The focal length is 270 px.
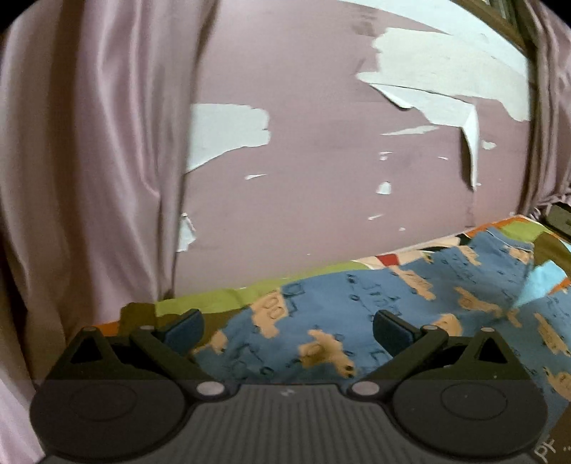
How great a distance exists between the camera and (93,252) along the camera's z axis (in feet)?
0.969

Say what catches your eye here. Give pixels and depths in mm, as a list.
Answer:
- blue pants (357,321): 257 mm

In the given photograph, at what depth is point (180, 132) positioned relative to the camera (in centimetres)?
25.4

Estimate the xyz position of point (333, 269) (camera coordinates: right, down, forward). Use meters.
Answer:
(0.062, 0.032, 0.363)

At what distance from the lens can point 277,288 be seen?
30.7 centimetres

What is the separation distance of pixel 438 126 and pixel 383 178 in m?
0.164

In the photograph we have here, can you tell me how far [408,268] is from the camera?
1.215 ft

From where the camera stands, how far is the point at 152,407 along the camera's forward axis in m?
0.047

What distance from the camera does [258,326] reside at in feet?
0.826

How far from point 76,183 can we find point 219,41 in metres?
0.259

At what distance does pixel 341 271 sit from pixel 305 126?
205 mm

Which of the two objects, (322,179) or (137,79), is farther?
(322,179)

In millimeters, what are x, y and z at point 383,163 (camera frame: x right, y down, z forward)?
(155, -136, 401)

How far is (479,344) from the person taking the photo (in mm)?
70

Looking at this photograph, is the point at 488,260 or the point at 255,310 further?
the point at 488,260

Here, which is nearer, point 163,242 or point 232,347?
point 232,347

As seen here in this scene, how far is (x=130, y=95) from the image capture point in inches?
7.89

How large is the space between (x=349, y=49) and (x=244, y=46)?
0.154 metres
